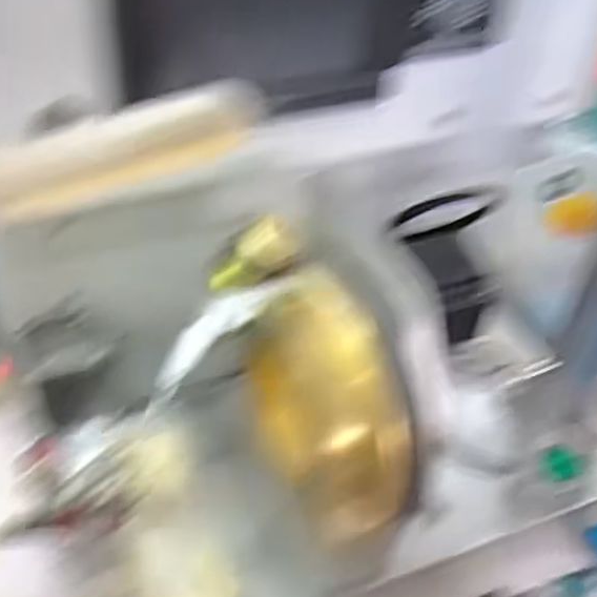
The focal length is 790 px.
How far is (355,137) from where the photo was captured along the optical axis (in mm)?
399

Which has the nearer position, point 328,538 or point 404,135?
point 328,538

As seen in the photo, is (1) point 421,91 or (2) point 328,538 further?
(1) point 421,91

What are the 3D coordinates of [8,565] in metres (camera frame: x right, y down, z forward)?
(-0.155, 0.143, 0.419)

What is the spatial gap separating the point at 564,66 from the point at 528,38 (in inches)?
1.51

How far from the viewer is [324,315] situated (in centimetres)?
32.4

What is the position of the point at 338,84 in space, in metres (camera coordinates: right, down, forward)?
(0.019, -0.100, 0.372)

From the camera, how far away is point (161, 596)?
15.85 inches

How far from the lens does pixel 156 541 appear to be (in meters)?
0.423

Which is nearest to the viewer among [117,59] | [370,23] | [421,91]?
[117,59]

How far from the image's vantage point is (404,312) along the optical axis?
1.030ft

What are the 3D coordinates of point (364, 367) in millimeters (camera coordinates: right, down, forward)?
(26, 27, 314)

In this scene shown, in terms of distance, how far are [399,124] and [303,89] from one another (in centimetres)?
6.7

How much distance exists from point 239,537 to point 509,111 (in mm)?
279

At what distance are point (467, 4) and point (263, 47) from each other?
0.107m

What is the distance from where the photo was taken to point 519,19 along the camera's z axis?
1.311 feet

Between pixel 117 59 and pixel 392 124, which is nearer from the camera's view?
pixel 117 59

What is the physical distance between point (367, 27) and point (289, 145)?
0.064 metres

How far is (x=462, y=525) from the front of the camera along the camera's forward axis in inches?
18.18

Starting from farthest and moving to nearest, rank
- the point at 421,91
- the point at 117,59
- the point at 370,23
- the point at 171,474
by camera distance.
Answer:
the point at 171,474
the point at 421,91
the point at 370,23
the point at 117,59

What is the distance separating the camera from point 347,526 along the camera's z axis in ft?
1.079

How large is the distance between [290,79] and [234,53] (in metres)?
0.031

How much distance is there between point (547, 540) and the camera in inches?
18.73
